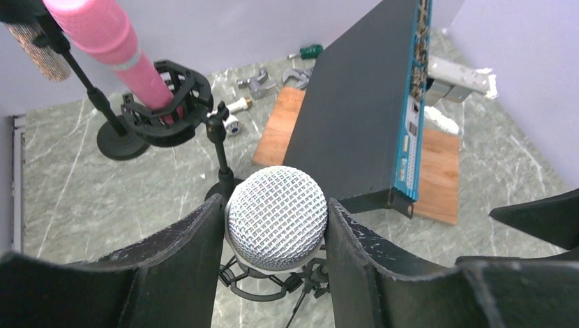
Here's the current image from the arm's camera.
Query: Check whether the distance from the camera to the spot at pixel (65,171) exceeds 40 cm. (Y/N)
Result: Y
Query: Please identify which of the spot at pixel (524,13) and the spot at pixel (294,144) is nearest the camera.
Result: spot at pixel (294,144)
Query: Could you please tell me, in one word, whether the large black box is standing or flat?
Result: Standing
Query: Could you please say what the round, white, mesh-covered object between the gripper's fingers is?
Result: A microphone head
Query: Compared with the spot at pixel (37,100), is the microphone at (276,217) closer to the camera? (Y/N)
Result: Y
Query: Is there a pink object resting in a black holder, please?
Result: Yes, a pink object is resting in a black holder.
